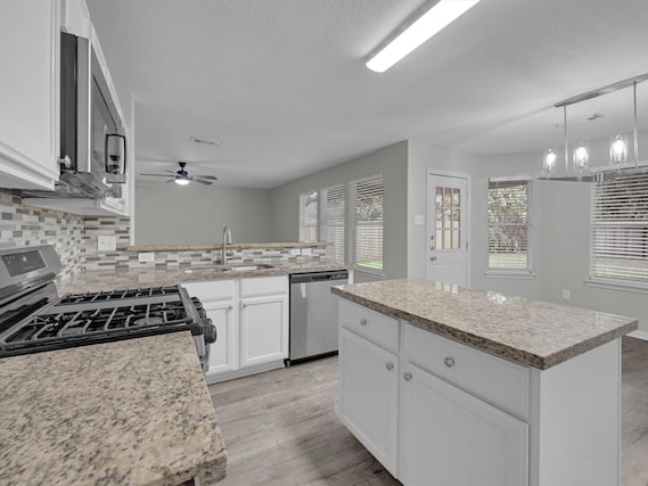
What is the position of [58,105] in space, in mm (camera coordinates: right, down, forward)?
(-679, -352, 755)

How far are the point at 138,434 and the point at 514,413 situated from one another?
0.99m

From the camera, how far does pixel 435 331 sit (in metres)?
1.15

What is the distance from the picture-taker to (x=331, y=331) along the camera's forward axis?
2.89 meters

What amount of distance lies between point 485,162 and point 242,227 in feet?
18.5

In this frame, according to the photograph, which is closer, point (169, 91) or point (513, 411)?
point (513, 411)

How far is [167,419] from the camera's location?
21.0 inches

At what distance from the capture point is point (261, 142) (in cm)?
399

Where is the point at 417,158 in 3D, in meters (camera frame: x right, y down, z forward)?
(1.17, -1.06, 3.93)

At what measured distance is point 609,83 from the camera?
243 cm

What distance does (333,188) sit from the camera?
543cm

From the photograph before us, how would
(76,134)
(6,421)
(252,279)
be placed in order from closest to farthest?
1. (6,421)
2. (76,134)
3. (252,279)

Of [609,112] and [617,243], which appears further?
[617,243]

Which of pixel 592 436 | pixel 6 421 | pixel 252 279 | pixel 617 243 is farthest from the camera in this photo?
pixel 617 243

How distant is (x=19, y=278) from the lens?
3.62 feet

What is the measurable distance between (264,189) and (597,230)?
664 centimetres

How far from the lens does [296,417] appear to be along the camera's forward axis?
198 centimetres

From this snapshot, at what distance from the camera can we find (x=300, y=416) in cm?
200

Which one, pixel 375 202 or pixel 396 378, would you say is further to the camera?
pixel 375 202

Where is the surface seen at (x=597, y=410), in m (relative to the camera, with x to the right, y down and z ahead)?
(0.91, 0.56, 1.07)

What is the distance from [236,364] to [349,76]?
2.38 metres

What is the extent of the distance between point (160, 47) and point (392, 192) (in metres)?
2.97

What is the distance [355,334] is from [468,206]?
3.50 metres
